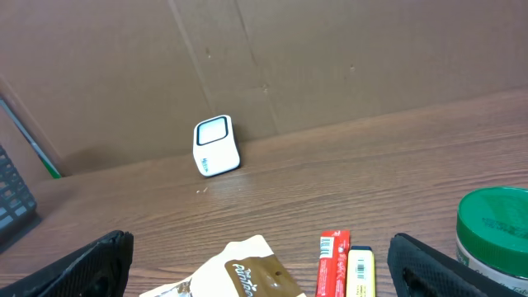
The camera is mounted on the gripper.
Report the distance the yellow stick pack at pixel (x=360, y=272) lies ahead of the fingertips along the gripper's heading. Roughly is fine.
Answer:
11 centimeters.
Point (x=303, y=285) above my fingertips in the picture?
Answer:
No.
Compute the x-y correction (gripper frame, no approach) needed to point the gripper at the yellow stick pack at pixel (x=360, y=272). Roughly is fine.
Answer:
Right 9 centimeters, down 15 centimeters.
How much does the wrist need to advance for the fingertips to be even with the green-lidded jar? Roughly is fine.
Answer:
6 centimeters.
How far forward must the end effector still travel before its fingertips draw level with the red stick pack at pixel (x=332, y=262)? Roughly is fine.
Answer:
13 centimeters.
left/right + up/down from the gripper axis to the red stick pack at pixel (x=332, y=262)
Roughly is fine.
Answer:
Right 7 centimeters, down 15 centimeters.
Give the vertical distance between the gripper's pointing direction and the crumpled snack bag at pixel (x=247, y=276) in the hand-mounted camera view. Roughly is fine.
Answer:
Down 17 centimeters.
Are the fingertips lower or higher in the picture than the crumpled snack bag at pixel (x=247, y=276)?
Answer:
Higher.
